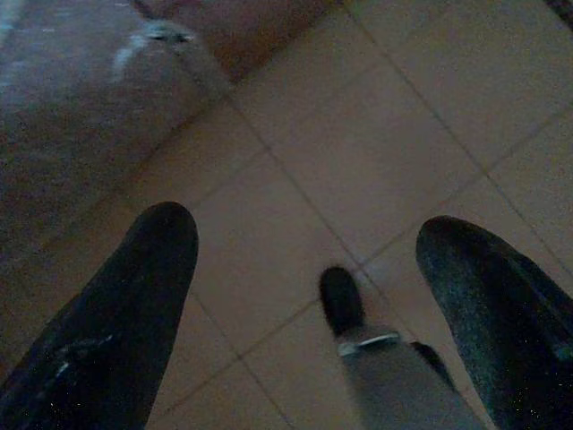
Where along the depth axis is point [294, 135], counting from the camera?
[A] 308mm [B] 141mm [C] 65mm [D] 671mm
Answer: D
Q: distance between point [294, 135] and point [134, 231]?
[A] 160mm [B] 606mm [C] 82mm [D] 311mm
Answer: B
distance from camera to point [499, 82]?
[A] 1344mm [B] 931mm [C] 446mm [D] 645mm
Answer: D
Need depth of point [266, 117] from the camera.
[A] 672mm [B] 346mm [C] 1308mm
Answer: A
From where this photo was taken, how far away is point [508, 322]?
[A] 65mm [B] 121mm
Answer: A
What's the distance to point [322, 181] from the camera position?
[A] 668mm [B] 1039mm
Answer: A
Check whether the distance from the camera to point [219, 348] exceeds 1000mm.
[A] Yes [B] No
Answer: B
